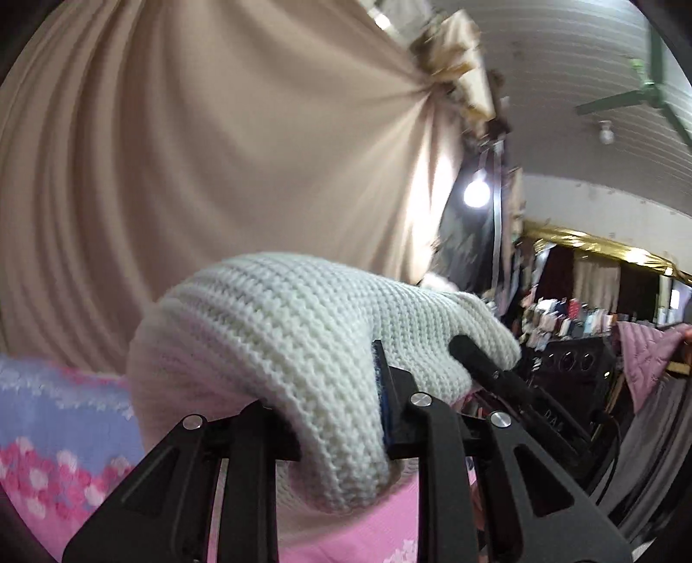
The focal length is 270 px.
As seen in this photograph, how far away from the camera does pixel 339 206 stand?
2.026 feet

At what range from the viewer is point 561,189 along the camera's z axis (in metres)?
2.09

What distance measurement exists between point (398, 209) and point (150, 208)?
2.246 ft

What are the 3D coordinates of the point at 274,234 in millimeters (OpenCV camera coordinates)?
(-142, -97, 519)

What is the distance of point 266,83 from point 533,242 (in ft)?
9.31

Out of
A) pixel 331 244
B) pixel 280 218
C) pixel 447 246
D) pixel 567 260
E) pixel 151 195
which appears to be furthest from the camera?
pixel 567 260

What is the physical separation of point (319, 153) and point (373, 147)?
0.662 ft

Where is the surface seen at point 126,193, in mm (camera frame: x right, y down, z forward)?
(-366, -149, 313)

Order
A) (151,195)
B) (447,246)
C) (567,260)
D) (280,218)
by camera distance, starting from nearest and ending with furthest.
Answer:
(151,195)
(280,218)
(447,246)
(567,260)

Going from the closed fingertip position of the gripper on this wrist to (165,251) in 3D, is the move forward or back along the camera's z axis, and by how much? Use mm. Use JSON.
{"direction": "forward", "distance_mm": 258}

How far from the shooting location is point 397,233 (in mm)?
824

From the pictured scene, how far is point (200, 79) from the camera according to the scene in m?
0.32

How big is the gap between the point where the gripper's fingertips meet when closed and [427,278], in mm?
933

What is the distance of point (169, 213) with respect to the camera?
37.4 centimetres

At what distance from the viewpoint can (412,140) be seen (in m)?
0.78

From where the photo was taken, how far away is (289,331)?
0.269ft

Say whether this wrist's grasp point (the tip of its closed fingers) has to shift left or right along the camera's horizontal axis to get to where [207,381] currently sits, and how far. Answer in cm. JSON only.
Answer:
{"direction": "left", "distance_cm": 5.3}

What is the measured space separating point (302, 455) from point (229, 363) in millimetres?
39

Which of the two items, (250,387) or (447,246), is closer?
(250,387)

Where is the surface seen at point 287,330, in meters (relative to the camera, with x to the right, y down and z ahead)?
(-0.018, 0.015, 0.082)

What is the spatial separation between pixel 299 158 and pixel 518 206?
1911mm

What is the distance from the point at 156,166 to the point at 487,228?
104.7cm

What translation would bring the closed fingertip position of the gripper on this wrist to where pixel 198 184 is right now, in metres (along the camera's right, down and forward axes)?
(-0.254, -0.206, 0.258)

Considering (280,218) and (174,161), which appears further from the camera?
(280,218)

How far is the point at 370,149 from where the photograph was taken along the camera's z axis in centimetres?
64.6

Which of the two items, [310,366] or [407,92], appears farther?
[407,92]

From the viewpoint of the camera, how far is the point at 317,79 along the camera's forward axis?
466 millimetres
